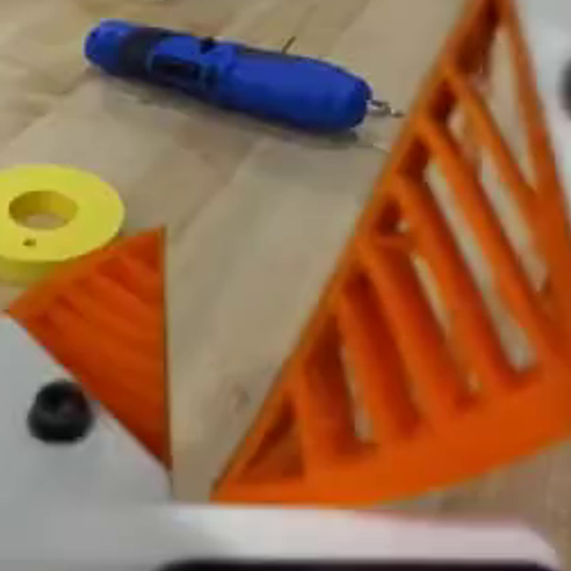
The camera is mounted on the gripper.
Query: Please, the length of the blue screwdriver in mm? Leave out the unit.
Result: 211
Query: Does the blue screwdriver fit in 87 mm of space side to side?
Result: yes
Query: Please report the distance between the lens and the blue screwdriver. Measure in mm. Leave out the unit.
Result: 548
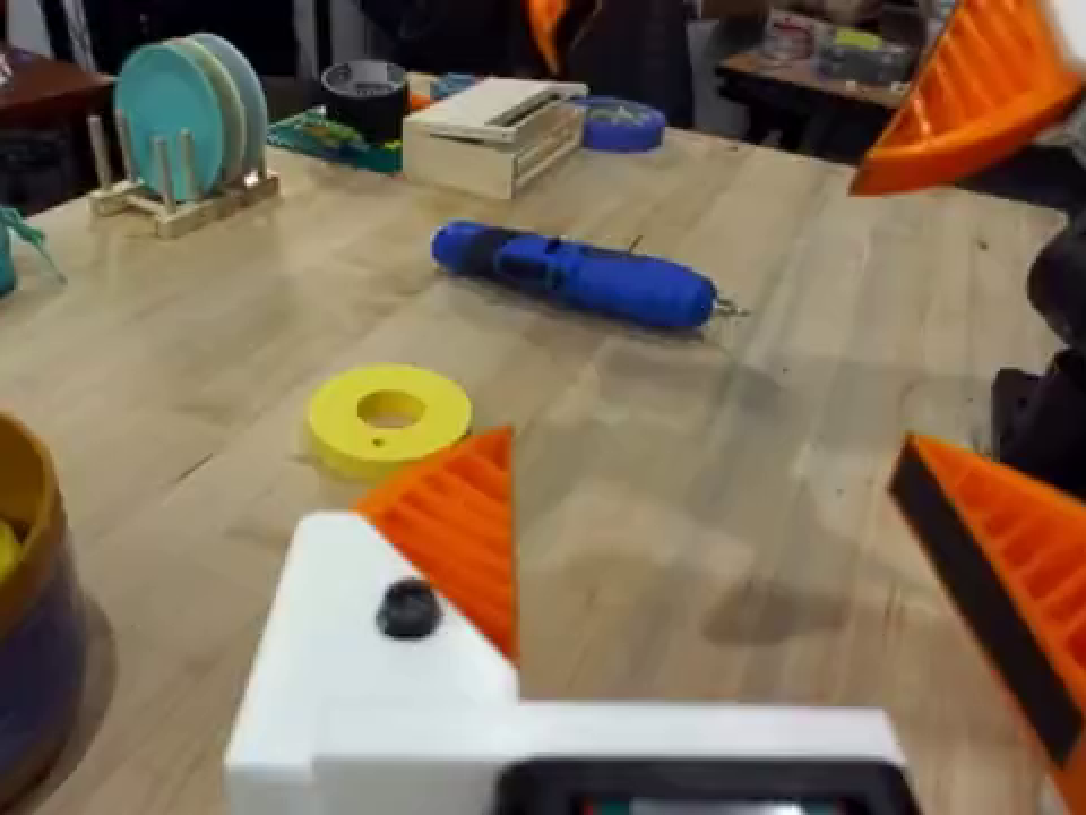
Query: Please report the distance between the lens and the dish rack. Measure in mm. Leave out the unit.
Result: 664
